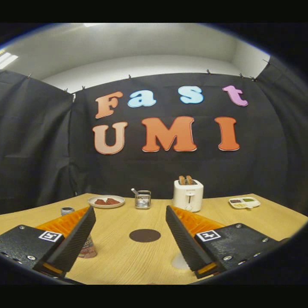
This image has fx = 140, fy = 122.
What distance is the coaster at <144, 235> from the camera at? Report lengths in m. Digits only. 0.402
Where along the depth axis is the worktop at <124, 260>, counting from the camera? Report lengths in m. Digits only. 0.256
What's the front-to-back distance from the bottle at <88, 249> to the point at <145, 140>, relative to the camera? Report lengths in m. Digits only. 0.837
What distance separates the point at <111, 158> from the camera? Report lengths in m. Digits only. 1.139
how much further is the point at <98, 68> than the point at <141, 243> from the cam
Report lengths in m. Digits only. 0.996
